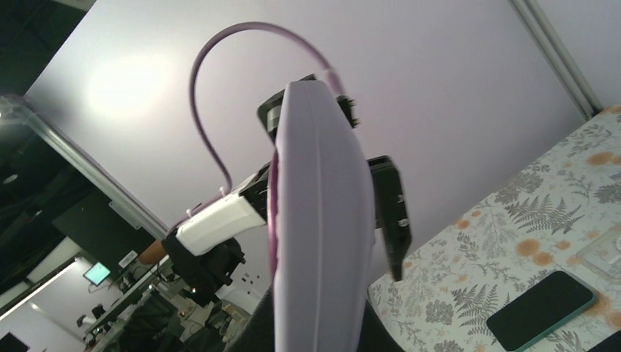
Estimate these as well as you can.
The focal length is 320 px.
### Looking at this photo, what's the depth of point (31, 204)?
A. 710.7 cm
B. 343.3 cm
B

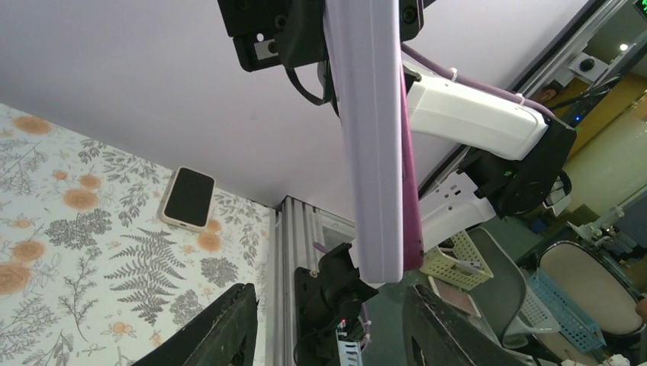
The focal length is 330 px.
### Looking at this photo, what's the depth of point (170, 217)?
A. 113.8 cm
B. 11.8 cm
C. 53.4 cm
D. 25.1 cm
C

